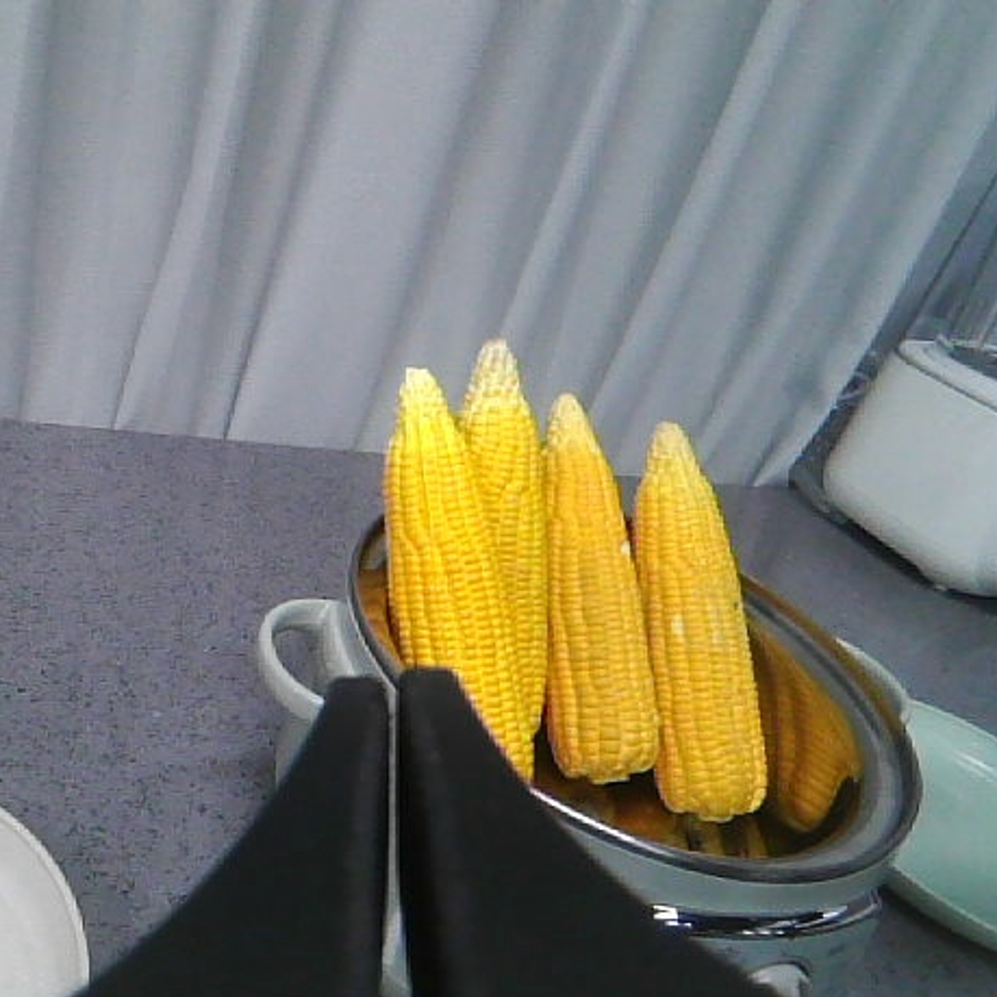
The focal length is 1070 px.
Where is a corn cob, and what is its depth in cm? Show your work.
Position in the image: (709, 772)
Opposite edges: (679, 427), (715, 820)
Apparent size = sqrt((715 - 679)^2 + (820 - 427)^2) = 395 px
Actual size: about 18.0 cm
Depth = focal length * actual size / apparent size = 1070 * 18.0 / 395 = 48.8 cm
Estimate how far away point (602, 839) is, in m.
0.341
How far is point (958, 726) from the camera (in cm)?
68.6
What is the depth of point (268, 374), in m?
0.785
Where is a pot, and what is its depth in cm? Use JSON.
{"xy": [791, 913], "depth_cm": 35.3}
